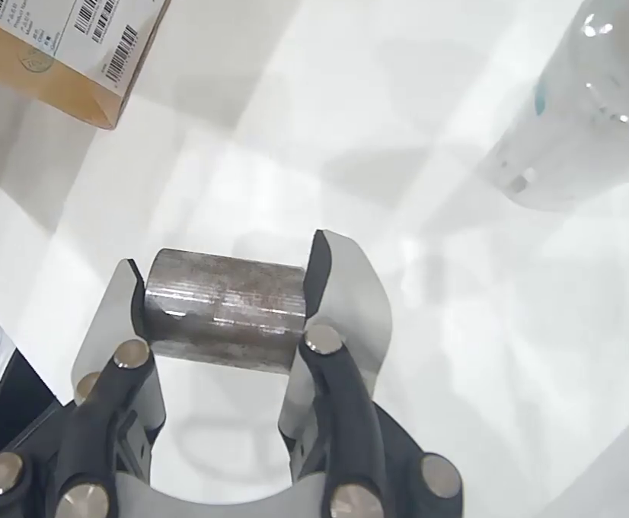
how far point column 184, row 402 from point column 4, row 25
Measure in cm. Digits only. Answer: 22.4
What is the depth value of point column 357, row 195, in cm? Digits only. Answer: 18.6
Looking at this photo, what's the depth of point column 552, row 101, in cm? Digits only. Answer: 9.5
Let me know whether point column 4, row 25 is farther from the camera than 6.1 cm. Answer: Yes.
